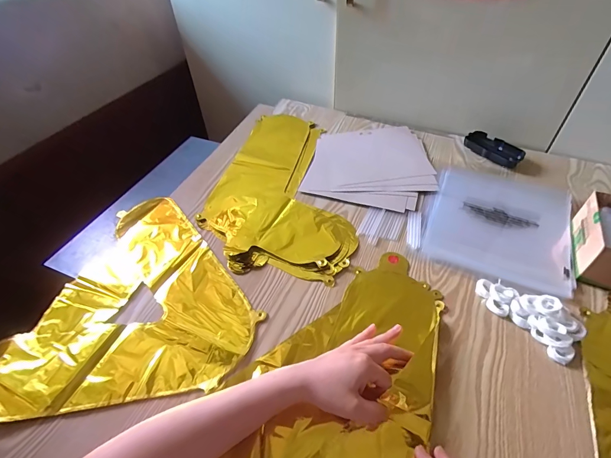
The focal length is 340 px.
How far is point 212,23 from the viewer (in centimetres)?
106.5

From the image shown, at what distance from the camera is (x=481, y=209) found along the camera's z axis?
0.589m

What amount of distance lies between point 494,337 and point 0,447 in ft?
1.908

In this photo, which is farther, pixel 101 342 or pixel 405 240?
pixel 405 240

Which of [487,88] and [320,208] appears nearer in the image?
[320,208]

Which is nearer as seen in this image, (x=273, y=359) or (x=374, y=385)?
(x=374, y=385)

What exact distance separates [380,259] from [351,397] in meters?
0.229

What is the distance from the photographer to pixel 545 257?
1.695 ft

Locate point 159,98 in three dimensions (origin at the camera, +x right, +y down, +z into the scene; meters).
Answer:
(-0.433, -0.388, 1.025)

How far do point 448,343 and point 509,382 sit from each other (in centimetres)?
7.5

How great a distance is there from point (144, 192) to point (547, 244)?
735 mm

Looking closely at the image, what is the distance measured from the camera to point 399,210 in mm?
595

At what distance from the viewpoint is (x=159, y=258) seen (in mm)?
537

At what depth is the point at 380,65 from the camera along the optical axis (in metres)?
0.847

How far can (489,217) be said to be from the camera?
22.70 inches

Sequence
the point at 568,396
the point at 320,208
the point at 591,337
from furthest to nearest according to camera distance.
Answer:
1. the point at 320,208
2. the point at 591,337
3. the point at 568,396

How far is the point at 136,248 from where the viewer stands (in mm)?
558

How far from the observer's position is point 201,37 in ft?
3.457

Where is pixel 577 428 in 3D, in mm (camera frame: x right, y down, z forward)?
(290, 213, 368)

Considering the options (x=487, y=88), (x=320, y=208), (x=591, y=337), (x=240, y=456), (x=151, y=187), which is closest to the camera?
(x=240, y=456)

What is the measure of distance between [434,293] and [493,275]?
9.6 centimetres

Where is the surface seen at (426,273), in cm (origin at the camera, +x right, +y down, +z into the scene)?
(17.9, 6.6, 50.7)

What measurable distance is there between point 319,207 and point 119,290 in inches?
13.42
